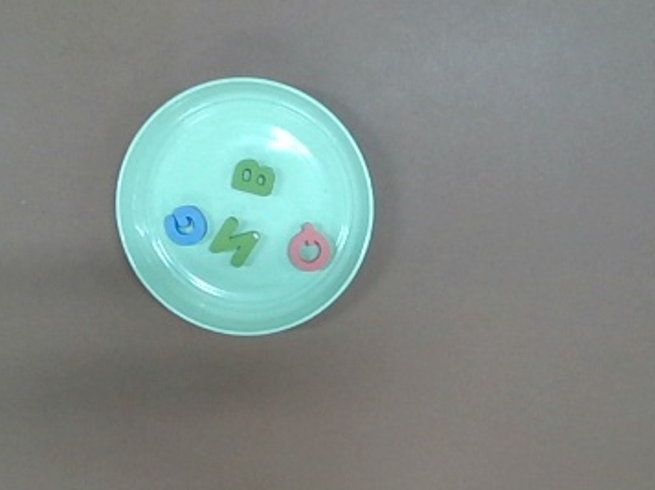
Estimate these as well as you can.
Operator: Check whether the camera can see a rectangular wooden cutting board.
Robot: No.
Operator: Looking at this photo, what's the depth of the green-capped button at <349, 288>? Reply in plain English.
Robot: I can't answer that: there isn't a green-capped button in the photo.
Operator: dist the surface at <443, 314> to the mint plate at <244, 305>? Reply in plain English.
Robot: Estimated: 6.4 inches.
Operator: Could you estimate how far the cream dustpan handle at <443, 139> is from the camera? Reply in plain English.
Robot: I don't see any cream dustpan handle in this image.
